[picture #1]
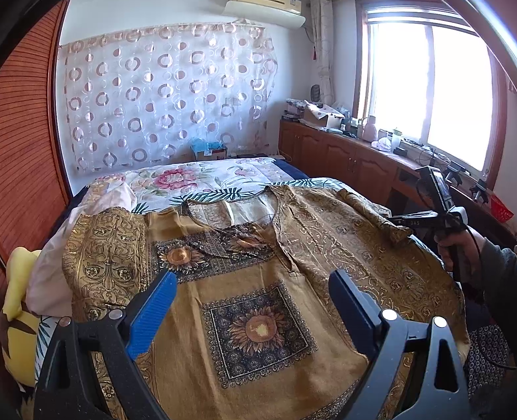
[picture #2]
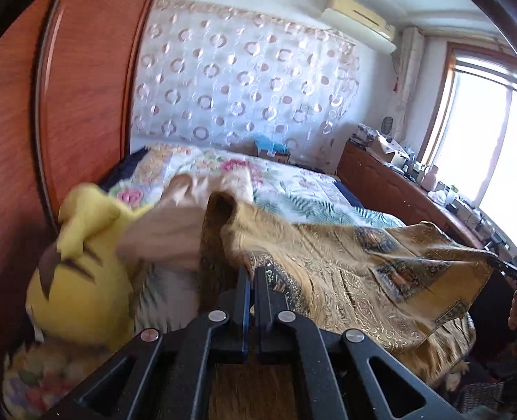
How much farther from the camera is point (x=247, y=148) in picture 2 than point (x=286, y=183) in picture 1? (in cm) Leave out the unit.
164.1
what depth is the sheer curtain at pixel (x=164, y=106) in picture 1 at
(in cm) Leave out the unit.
160.5
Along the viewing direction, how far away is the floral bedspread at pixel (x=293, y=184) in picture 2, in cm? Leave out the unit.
132.8
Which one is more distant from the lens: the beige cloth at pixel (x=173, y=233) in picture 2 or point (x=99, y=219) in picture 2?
point (x=99, y=219) in picture 2
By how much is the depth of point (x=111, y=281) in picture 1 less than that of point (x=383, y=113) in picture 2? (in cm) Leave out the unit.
190.1
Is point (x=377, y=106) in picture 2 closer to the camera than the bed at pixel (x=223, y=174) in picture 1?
no
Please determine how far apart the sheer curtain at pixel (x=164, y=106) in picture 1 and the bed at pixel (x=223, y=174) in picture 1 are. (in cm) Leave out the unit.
108.9
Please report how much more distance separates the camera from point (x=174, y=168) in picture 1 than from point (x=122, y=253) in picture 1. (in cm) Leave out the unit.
105.7
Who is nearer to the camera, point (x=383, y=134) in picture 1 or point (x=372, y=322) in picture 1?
point (x=372, y=322) in picture 1
